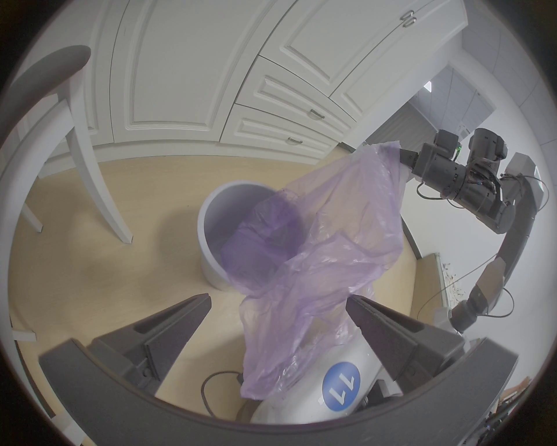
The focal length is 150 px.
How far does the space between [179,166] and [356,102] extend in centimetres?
92.9

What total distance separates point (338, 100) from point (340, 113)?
0.095 metres

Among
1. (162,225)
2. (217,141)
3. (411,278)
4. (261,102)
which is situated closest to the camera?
(162,225)

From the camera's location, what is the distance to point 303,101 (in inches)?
20.78

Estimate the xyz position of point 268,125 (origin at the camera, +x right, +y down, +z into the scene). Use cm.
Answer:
(-4.2, -43.5, 59.0)

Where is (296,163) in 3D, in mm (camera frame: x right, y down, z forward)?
(127, -412, 981)

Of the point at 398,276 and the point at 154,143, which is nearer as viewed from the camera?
the point at 154,143

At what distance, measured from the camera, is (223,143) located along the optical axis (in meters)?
0.587

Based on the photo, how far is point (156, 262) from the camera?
327 mm

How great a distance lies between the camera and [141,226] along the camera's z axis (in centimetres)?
34.1

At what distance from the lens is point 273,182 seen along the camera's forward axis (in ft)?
2.433

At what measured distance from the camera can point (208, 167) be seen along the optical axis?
0.575 meters

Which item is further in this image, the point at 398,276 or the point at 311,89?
the point at 398,276

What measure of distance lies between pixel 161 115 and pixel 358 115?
39.03 inches

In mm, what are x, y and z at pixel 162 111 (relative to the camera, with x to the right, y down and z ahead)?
(-363, -352, 324)

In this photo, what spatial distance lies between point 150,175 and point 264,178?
1.627ft

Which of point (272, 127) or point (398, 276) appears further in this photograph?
point (398, 276)

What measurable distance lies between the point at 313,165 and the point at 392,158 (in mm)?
974

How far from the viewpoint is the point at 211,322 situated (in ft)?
1.088

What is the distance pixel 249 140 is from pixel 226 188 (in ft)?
1.568

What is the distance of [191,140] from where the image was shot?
489mm

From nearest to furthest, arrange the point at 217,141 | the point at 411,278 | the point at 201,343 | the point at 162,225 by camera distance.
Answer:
the point at 201,343 < the point at 162,225 < the point at 217,141 < the point at 411,278

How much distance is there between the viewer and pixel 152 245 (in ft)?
1.107
